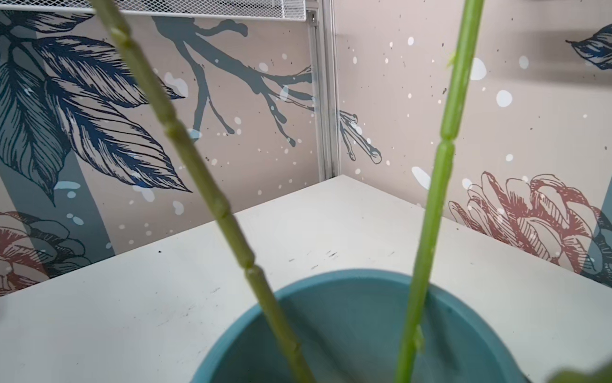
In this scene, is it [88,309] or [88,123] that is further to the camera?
[88,123]

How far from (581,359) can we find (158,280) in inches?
20.36

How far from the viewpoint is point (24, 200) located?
0.54 m

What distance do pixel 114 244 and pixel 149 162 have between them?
0.15m

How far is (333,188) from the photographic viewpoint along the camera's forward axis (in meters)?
0.69

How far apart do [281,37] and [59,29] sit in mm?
341

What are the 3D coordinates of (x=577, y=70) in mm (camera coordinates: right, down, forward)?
(338, -143, 342)

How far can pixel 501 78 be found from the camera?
1.381 feet

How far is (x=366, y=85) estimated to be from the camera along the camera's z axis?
2.139ft

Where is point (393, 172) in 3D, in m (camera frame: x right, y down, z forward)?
(0.188, -0.039, 0.647)

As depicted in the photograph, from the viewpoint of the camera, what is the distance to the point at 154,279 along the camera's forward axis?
484 mm

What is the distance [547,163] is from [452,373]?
0.44 m

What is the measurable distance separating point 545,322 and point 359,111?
502 millimetres

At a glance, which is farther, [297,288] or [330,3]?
[330,3]

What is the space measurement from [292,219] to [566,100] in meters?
0.46

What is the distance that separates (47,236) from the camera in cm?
56.5

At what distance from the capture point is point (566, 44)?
0.35 meters

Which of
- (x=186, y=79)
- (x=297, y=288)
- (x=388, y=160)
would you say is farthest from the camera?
(x=388, y=160)

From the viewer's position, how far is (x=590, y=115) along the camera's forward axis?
0.34m

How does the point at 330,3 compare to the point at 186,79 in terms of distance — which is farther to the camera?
the point at 330,3

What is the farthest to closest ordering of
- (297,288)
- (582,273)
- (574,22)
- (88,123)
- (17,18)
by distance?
1. (88,123)
2. (17,18)
3. (582,273)
4. (574,22)
5. (297,288)

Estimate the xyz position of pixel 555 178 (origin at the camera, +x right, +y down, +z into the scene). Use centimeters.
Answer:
(34.8, -1.7, 38.8)

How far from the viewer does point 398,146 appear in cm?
61.8
